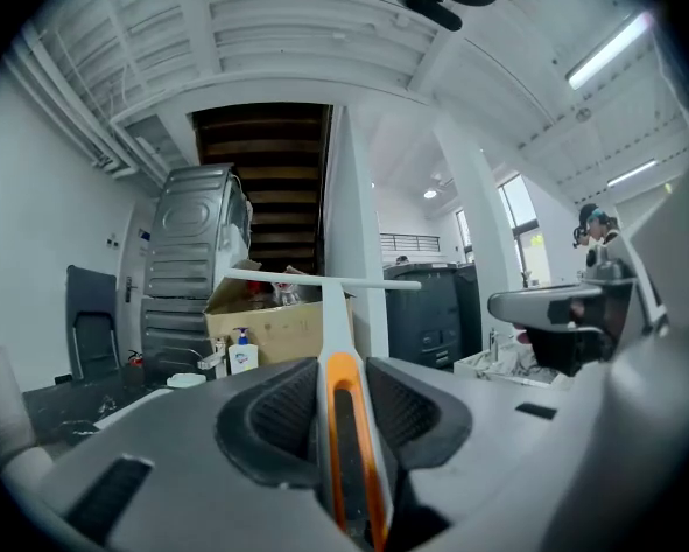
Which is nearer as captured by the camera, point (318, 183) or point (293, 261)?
point (318, 183)

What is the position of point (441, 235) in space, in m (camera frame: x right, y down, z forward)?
(3.285, -1.361, 5.436)

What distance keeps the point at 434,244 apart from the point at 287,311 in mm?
6113

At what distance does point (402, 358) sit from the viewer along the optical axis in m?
1.010

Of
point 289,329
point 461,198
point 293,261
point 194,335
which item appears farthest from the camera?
point 293,261

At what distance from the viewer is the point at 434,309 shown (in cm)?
106.1

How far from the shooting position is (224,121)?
109.4 cm

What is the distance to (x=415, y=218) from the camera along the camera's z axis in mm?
5414

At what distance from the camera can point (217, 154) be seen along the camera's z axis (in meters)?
1.282

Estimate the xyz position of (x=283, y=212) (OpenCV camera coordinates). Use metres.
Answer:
(-0.761, -0.790, 2.048)

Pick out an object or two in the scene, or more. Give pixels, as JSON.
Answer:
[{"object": "squeegee", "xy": [335, 309]}]

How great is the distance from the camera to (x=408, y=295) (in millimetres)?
1064

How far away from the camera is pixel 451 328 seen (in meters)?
1.072

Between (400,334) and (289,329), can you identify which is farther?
(400,334)

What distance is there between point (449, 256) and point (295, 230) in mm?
5147

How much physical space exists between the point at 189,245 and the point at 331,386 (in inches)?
43.73

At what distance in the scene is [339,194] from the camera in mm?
1519

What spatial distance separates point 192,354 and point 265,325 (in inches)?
21.52
